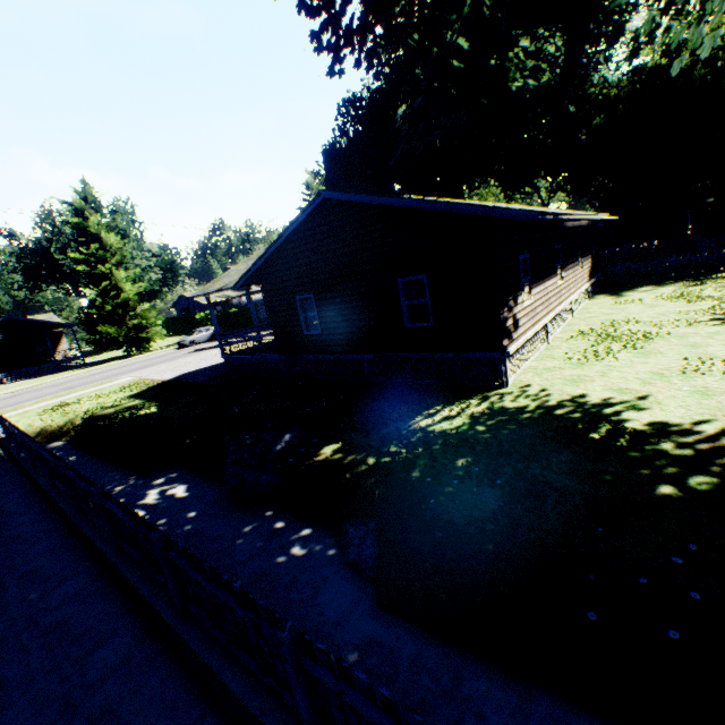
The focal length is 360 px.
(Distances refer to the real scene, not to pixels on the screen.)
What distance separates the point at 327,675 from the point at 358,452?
5698 mm

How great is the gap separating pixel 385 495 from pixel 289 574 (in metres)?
2.21

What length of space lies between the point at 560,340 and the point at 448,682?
12.9m

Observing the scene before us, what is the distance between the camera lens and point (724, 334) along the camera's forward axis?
11.4 m

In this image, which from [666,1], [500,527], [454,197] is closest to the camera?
[500,527]

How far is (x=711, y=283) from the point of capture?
19.5 metres

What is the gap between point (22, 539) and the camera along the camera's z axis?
9281mm

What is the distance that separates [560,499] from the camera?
18.4 feet

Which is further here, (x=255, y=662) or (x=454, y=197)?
(x=454, y=197)

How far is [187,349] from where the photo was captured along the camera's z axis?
36844 millimetres

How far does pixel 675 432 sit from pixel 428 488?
476 centimetres

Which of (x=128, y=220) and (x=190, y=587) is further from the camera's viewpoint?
(x=128, y=220)

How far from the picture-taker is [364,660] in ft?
15.6

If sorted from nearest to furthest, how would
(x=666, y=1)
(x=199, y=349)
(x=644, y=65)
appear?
(x=666, y=1) < (x=199, y=349) < (x=644, y=65)

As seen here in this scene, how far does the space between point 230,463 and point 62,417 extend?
15315mm

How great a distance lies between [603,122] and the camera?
3697 centimetres

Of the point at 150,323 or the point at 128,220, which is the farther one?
the point at 128,220

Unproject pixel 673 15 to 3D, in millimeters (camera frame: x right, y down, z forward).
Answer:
(7459, -8328, 8695)

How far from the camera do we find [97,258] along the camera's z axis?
3803cm

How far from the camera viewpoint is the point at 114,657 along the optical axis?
217 inches

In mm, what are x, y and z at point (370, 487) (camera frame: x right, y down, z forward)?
(165, 2436, 7055)

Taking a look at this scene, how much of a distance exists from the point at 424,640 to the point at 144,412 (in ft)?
48.4

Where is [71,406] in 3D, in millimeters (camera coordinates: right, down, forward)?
(-16006, 2402, 19969)
